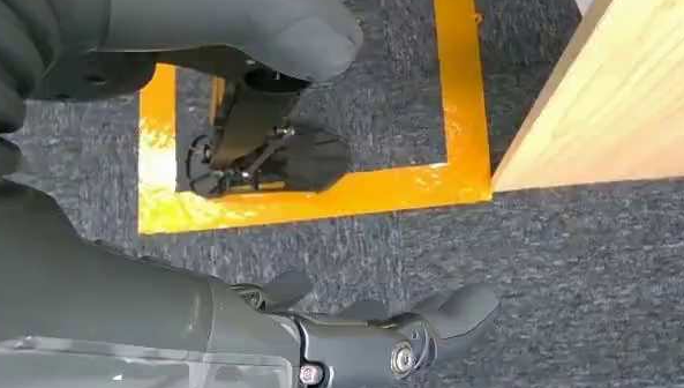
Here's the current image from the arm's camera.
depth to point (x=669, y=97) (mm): 360
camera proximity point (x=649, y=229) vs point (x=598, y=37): point (x=598, y=37)
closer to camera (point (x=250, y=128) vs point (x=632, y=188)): point (x=250, y=128)
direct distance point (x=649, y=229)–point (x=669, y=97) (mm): 368
